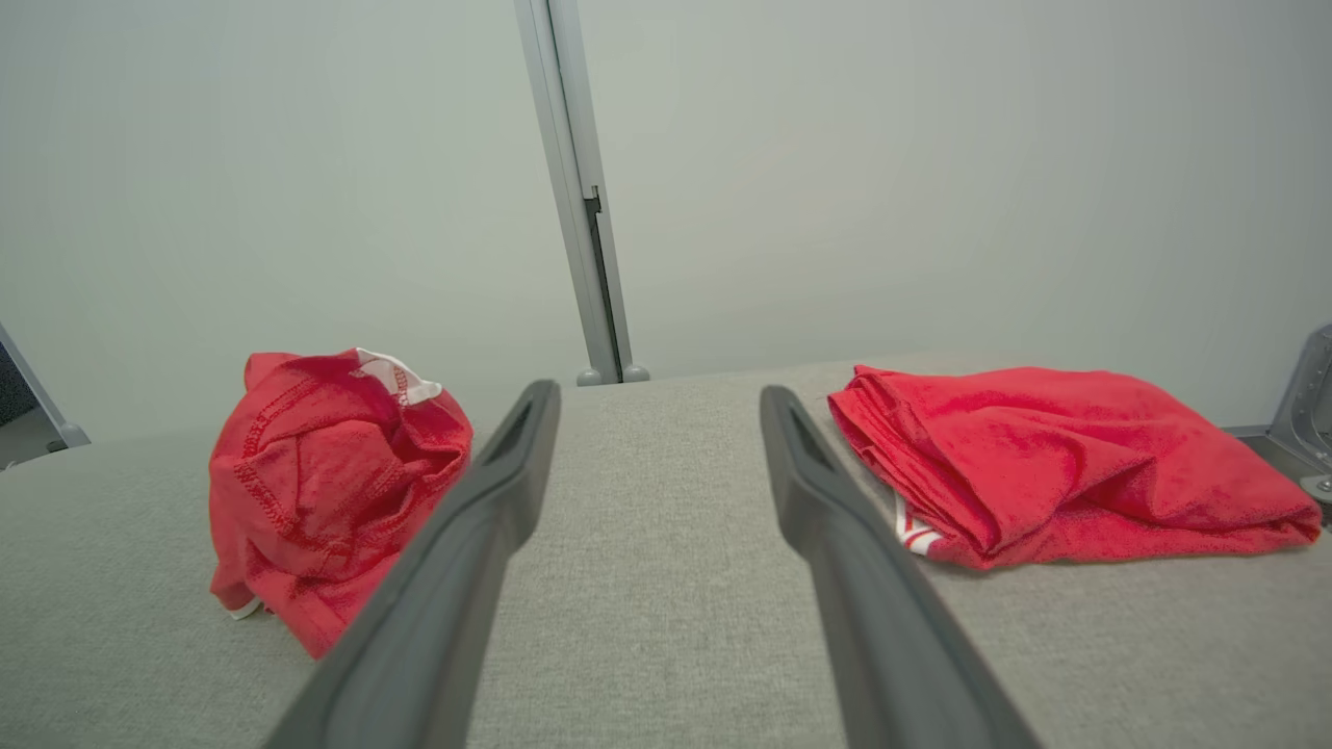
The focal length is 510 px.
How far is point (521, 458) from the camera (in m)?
0.083
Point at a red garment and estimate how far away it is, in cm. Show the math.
Location: (344, 443)
Edges: (260, 601), (385, 357)
Size in the image = sqrt((385 - 260)^2 + (601 - 357)^2) = 274 px
True size ≈ 11.3 cm
Distance = focal length * true size / size in the image = 510 * 11.3 / 274 = 21.0 cm
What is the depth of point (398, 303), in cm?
72.7
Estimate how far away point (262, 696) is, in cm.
21.4
